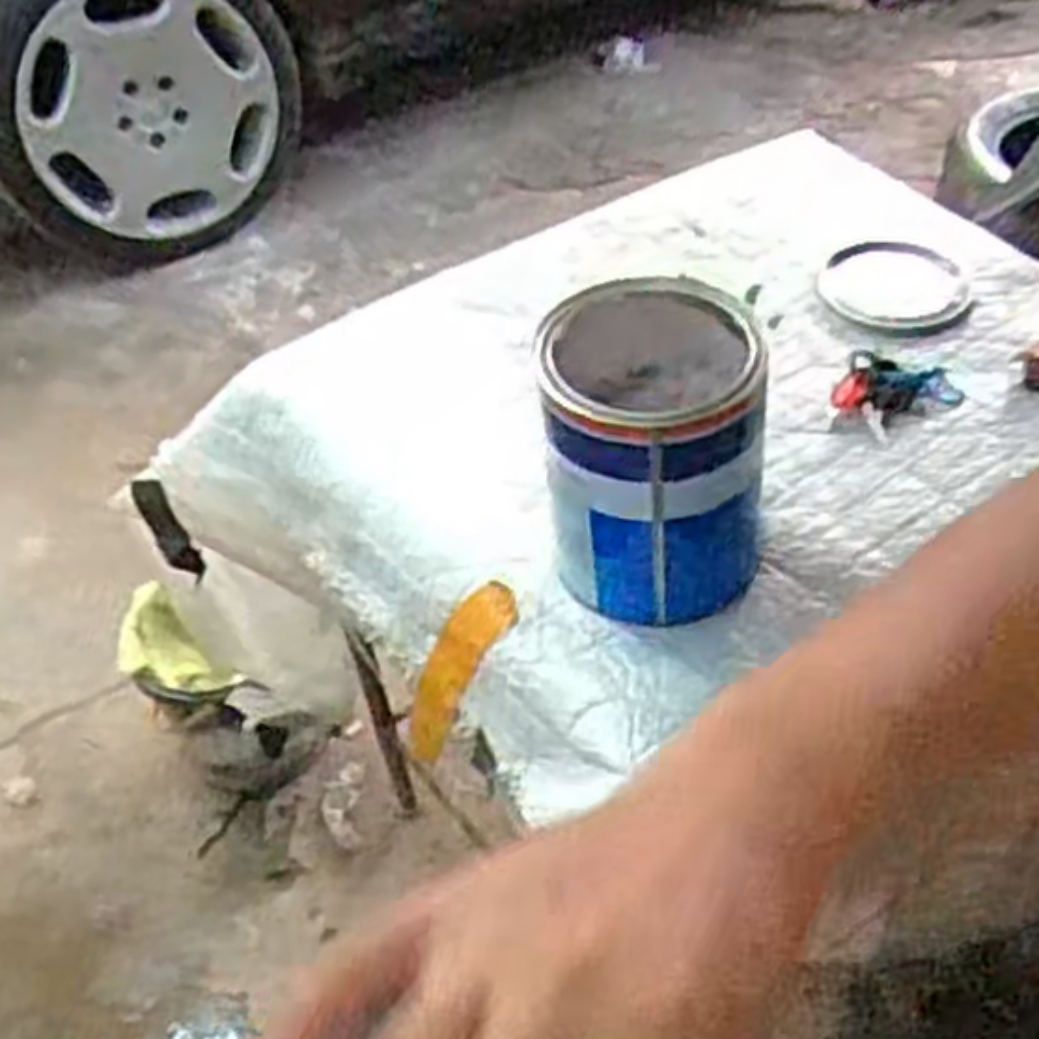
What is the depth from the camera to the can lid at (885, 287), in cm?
134.3
